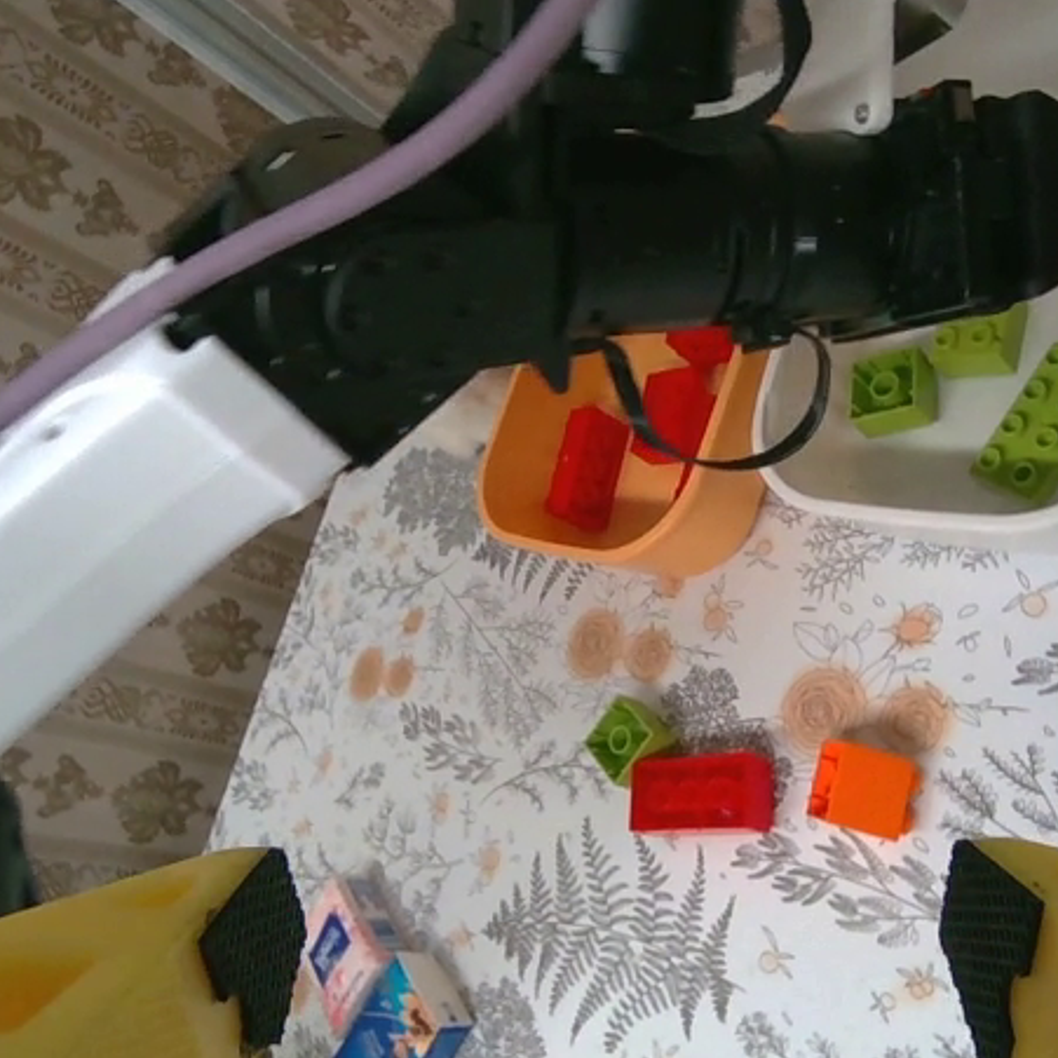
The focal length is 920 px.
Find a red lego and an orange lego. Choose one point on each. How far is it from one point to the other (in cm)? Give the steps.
Red lego: pixel (716, 794), depth ≈ 39.3 cm
Orange lego: pixel (864, 794), depth ≈ 34.5 cm
Gap across the image ≈ 5.2 cm
Depth gap = 39.3 - 34.5 = 4.8 cm
Distance = sqrt(gap across the image^2 + depth gap^2) = sqrt(5.2^2 + 4.8^2) = 7.1 cm
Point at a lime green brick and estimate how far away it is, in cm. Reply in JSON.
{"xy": [1031, 456], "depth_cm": 35.9}
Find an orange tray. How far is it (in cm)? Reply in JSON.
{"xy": [660, 536], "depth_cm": 40.5}
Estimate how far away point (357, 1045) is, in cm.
47.5
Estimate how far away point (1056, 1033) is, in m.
0.073
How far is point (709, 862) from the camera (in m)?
0.407
